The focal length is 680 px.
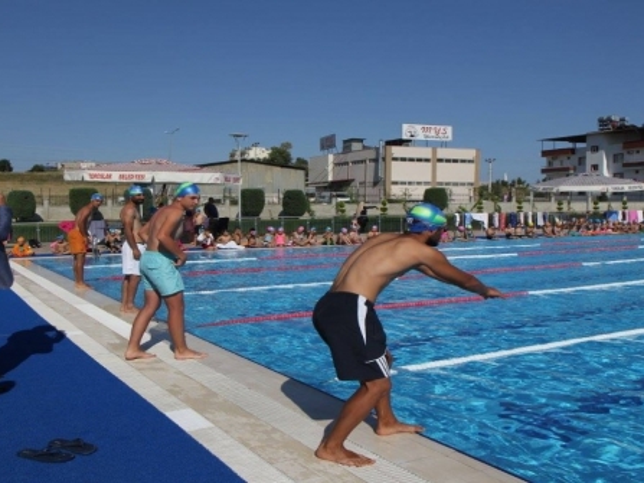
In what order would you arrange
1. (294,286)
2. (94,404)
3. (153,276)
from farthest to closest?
(294,286), (153,276), (94,404)

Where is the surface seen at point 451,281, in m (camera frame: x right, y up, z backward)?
(0.78, -0.24, -4.12)

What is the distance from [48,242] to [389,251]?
23.4m

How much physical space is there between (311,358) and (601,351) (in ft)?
11.0

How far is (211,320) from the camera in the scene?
974 centimetres

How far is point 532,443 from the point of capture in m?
5.03

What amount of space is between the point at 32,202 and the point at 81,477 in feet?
109

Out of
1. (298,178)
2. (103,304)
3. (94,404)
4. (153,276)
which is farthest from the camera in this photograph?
(298,178)

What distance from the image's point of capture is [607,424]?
5430 mm

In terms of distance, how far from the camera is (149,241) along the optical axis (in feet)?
21.4

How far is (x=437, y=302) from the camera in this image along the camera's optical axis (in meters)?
11.6

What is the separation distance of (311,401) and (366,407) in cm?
145

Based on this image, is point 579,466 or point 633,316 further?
point 633,316

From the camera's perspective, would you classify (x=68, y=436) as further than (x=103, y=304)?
No

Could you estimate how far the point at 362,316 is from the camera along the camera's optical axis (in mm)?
3988

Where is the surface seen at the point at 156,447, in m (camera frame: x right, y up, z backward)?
(-1.04, -1.29, -4.21)

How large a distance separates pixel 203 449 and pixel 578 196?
70117 mm

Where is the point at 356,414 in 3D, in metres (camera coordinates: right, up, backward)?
(0.20, -1.02, -4.03)

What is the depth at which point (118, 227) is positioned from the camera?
26995mm

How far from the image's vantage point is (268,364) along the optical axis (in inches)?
290

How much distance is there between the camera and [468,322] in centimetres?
985

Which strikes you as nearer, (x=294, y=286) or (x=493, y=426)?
(x=493, y=426)

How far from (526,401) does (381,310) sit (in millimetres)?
4863
